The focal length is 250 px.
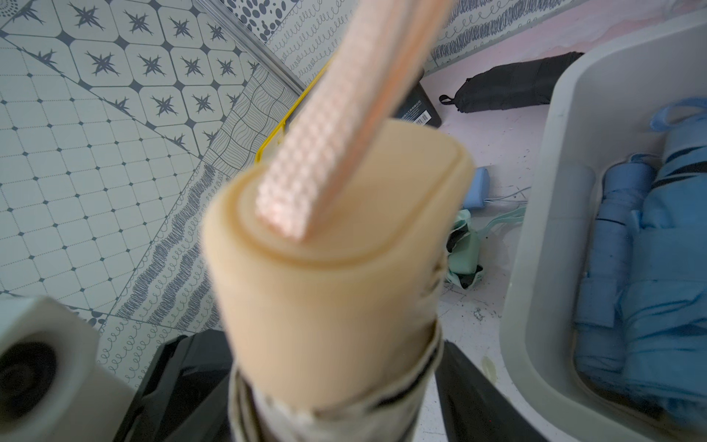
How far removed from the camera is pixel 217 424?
0.060 m

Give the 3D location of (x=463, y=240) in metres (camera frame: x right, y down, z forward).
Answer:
(0.130, 0.026, 0.284)

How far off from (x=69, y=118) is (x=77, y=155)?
6.5 centimetres

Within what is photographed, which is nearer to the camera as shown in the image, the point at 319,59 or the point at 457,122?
the point at 457,122

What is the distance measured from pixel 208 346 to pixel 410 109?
1.311 feet

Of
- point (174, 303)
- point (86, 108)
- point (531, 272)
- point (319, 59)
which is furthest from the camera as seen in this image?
point (319, 59)

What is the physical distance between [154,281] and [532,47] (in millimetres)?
824

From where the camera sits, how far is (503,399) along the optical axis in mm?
66

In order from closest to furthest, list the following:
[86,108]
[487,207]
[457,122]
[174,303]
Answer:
[487,207], [457,122], [86,108], [174,303]

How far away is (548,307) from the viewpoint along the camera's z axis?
0.143 metres

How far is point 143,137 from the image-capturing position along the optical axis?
53.0 cm

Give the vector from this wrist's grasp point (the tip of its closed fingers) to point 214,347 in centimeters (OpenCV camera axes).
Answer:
(-6.9, 1.2, 3.0)

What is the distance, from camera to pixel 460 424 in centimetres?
7.8

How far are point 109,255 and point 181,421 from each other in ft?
1.854

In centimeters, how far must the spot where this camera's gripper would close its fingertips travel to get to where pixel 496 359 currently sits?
22.9

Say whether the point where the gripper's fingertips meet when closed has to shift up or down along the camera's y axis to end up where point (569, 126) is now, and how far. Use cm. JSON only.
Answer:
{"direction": "up", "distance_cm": 10.4}

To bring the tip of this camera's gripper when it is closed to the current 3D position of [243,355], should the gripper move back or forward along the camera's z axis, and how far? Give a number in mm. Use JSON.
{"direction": "back", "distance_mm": 42}

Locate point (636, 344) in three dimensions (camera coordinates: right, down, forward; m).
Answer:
(0.155, 0.065, 0.134)

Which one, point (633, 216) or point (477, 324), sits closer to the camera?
point (633, 216)

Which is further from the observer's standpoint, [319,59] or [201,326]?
[319,59]

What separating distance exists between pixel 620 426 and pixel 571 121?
0.505ft

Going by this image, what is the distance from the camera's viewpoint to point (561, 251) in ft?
0.521

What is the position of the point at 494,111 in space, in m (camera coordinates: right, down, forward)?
(0.222, -0.150, 0.380)

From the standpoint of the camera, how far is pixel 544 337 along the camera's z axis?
139 millimetres

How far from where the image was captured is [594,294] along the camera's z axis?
0.563 feet

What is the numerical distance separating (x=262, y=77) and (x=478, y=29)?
0.550 m

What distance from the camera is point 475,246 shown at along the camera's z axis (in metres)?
0.290
